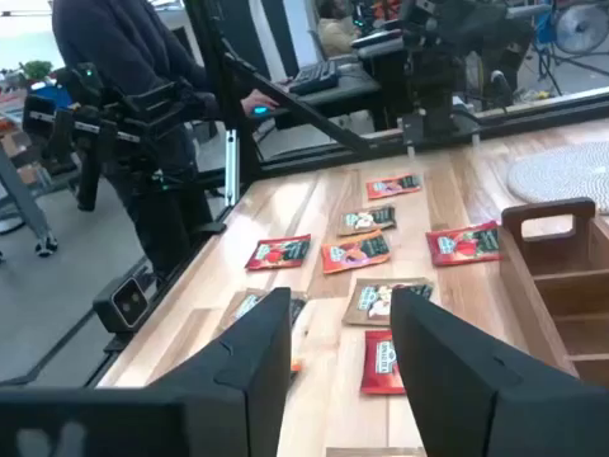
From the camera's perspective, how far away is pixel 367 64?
119.3 cm

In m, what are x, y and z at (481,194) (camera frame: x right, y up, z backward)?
(0.225, 0.043, -0.525)

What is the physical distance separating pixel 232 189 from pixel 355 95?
53.4cm

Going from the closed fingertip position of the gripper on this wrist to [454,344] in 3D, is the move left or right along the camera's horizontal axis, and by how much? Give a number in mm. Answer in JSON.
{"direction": "right", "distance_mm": 17}

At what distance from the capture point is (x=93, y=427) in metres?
0.037

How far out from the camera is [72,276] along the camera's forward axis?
9.064 feet

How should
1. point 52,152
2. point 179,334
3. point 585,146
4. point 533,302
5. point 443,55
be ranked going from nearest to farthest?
point 533,302 → point 179,334 → point 585,146 → point 443,55 → point 52,152

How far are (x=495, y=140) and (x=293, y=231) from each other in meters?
0.383

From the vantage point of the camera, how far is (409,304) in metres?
0.095

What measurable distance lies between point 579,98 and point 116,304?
79.5cm

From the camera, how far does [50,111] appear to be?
2.366 ft

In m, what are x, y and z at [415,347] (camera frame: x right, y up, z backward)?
(0.024, -0.025, -0.088)

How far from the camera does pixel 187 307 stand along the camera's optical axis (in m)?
0.463

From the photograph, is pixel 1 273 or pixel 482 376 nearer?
pixel 482 376

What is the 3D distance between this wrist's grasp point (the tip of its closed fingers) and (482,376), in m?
0.050

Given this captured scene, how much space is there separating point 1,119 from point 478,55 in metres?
3.238

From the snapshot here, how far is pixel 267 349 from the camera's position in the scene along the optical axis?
73mm

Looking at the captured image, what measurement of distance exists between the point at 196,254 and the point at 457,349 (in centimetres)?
54.6

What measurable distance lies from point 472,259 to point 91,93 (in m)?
0.699

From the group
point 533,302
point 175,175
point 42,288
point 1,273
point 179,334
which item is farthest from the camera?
point 1,273

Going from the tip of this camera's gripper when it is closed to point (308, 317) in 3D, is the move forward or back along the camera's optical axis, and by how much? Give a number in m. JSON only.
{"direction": "forward", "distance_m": 0.285}

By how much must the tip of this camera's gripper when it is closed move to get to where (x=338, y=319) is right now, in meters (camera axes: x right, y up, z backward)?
(0.021, -0.065, -0.273)

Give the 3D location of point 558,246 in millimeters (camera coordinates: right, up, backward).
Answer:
(213, -15, -343)

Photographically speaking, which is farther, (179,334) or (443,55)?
(443,55)

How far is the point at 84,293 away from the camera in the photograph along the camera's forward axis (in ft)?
8.135

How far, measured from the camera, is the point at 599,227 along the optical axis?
12.61 inches

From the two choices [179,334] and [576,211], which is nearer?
[576,211]
